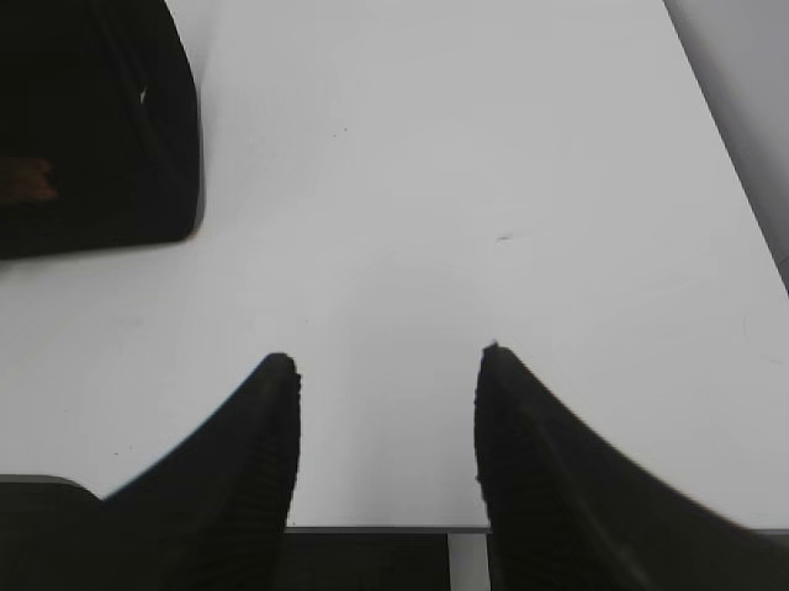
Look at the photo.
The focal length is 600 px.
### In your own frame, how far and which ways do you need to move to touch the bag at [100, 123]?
Left 147mm; up 13mm; forward 225mm.

